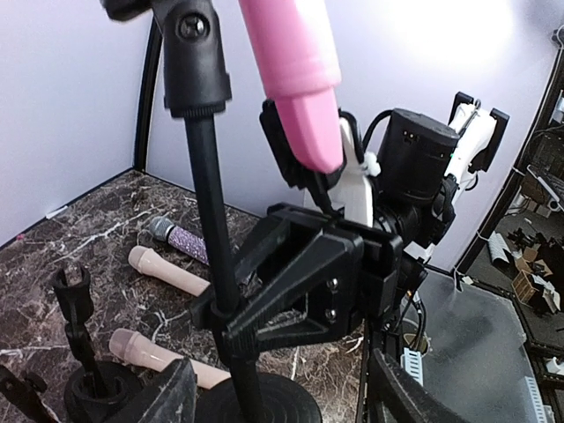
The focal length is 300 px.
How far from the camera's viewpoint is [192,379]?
7.7 centimetres

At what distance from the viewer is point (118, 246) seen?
0.550 m

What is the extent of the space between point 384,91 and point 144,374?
710 mm

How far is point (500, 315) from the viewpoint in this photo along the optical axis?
0.663m

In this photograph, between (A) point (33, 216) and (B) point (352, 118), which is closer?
(B) point (352, 118)

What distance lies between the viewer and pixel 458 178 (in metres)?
0.298

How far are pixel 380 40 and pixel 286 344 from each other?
0.653 m

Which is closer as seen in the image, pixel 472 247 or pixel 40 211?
pixel 40 211

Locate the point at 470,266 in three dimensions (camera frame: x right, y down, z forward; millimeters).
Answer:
(560, 154, 735)

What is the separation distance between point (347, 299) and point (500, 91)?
2.295 feet

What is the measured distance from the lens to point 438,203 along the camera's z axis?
25.1cm

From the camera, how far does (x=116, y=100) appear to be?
0.680 m

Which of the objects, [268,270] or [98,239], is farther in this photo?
[98,239]

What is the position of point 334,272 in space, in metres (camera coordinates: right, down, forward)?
(0.031, 0.031, 0.153)

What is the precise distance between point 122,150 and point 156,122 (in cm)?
13.3

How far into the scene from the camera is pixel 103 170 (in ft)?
2.392

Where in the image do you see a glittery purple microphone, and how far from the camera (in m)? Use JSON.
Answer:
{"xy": [181, 238], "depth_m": 0.572}

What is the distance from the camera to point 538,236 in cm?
314.9
